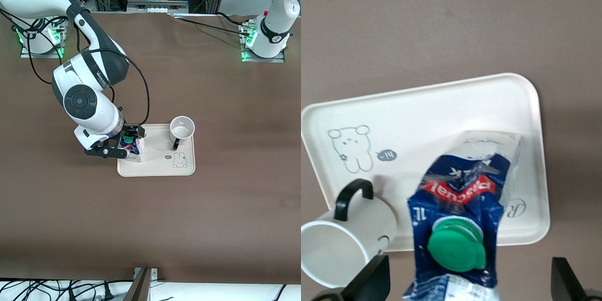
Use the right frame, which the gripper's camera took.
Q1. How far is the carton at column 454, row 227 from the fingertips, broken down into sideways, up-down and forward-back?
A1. Left 10 millimeters; up 25 millimeters; back 6 millimeters

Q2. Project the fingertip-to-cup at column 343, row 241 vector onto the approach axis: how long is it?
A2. 197 millimeters

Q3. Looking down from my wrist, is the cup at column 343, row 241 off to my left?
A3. Yes

